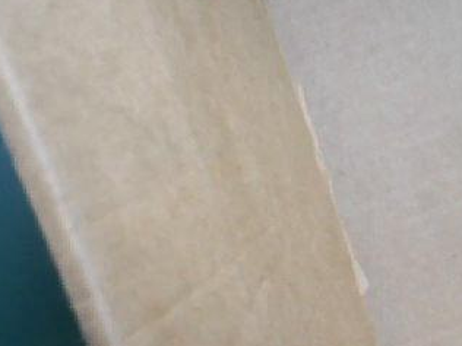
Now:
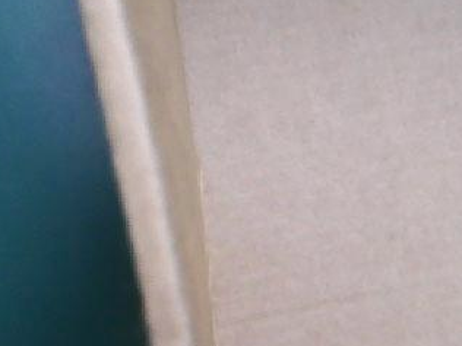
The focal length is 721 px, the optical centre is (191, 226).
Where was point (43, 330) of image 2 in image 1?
[21, 284]
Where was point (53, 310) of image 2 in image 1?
[27, 267]
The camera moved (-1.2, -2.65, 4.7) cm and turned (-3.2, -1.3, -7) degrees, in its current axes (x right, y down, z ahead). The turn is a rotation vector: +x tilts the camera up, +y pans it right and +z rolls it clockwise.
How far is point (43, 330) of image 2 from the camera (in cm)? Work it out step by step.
In image 1: (21, 284)
Lens distortion: small
Without the rotation = (21, 284) rotated by (3.2, 1.3, 7) degrees = (35, 224)
Disparity in y = 224 - 330 = -106 px
Pixels from centre = 224 - 226 = -2 px
Depth = (focal length × move down - pixels from centre × move ahead) / disparity = (721 × (-2.65) - (-2) × 4.7) / (-106) = (-1910.65 - (-9.4)) / (-106) = -1901.25 / (-106) = 17.9 cm
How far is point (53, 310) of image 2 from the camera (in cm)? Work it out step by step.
In image 1: (27, 267)
Lens distortion: small
Without the rotation = (27, 267) rotated by (3.2, 1.3, 7) degrees = (43, 208)
Disparity in y = 208 - 310 = -102 px
Pixels from centre = 208 - 226 = -18 px
Depth = (focal length × move down - pixels from centre × move ahead) / disparity = (721 × (-2.65) - (-18) × 4.7) / (-102) = (-1910.65 - (-84.6)) / (-102) = -1826.05 / (-102) = 17.9 cm
